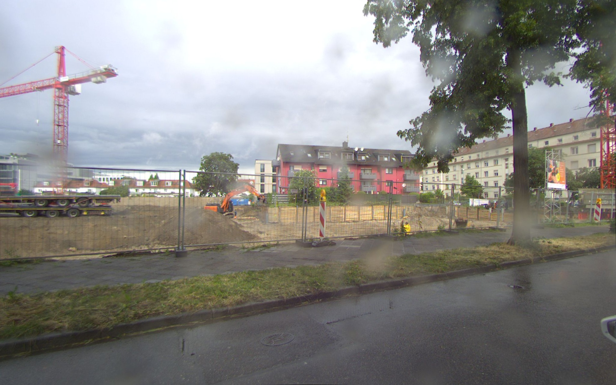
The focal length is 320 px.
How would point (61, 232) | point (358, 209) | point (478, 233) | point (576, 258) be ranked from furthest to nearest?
1. point (358, 209)
2. point (61, 232)
3. point (478, 233)
4. point (576, 258)

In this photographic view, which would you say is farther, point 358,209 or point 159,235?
point 358,209

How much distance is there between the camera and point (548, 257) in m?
8.79

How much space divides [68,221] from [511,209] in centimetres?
3022

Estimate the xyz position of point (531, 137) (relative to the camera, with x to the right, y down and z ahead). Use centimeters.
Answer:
(5560, -1384, 7927)

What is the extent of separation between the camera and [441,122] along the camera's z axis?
9.38 m

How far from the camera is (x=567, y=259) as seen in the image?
8230 mm

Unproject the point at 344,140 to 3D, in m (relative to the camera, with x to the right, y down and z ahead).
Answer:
(8.21, -12.66, 77.00)

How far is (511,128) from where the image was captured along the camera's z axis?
969 centimetres

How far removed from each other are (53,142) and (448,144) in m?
90.8

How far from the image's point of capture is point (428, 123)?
382 inches

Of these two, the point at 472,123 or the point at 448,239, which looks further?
the point at 448,239

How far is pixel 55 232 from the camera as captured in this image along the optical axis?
24.7 meters

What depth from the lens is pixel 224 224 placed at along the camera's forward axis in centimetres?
3001

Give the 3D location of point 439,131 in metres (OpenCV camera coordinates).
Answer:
(3.87, -1.85, 9.51)

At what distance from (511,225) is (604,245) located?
4.32 metres

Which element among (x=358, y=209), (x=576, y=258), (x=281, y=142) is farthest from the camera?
(x=281, y=142)

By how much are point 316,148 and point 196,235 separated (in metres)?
45.2

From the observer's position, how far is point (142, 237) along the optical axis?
26959 millimetres

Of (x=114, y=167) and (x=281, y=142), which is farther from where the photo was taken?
(x=281, y=142)

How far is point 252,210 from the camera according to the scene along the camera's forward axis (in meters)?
56.4

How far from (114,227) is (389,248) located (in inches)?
1031

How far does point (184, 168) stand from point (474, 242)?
883 cm
